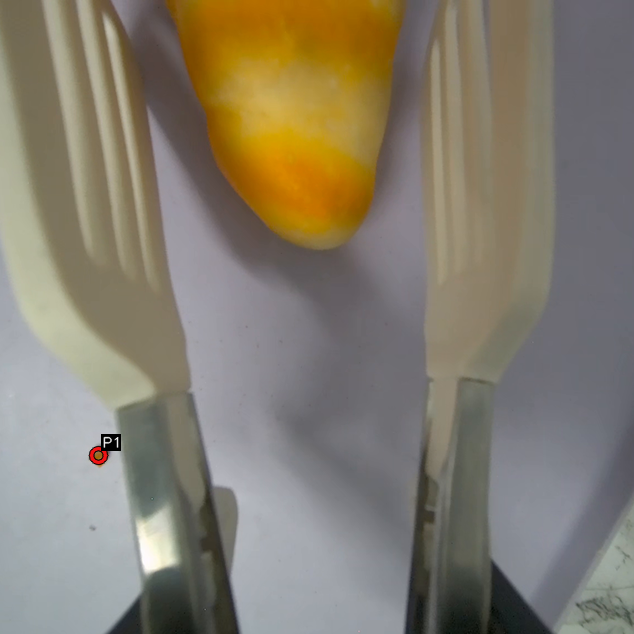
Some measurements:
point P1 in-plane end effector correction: Left by 7 cm, then up by 0 cm.
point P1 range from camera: 11 cm.
